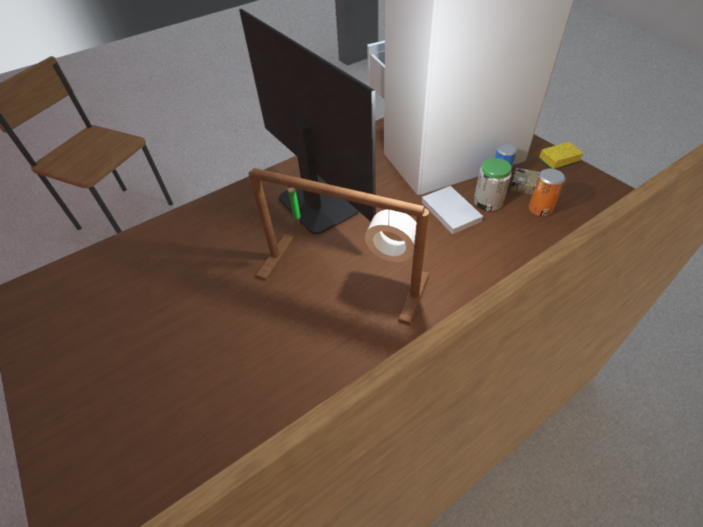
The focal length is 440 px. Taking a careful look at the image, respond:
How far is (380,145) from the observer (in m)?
1.51

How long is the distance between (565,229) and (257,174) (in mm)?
839

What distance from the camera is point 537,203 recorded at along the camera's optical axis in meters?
1.22

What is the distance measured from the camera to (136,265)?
47.08 inches

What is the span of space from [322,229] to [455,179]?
44.6 cm

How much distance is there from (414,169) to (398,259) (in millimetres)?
403

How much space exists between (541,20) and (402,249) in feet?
2.16

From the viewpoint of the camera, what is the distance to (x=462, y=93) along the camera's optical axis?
1127 mm

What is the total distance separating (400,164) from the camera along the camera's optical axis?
1.38 meters

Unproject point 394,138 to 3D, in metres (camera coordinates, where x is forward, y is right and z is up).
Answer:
(1.358, 0.132, 0.386)

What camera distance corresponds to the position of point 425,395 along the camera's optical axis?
1.771ft

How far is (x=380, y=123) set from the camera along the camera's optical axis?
160.0cm

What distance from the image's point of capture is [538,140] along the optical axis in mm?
1488

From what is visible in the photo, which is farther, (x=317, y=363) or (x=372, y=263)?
(x=372, y=263)

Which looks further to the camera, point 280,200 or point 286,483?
point 280,200

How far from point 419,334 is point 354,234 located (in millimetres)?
360

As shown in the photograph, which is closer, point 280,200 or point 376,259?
point 376,259

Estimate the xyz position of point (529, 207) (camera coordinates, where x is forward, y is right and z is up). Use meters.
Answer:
(1.259, 0.509, 0.160)

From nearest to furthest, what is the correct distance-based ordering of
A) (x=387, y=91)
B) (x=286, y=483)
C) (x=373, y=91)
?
(x=286, y=483)
(x=373, y=91)
(x=387, y=91)

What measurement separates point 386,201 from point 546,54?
66.2 cm

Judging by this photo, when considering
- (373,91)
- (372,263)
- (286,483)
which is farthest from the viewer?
(372,263)

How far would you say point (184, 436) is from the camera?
0.88m

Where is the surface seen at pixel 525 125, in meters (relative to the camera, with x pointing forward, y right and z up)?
(1.300, 0.516, 0.409)
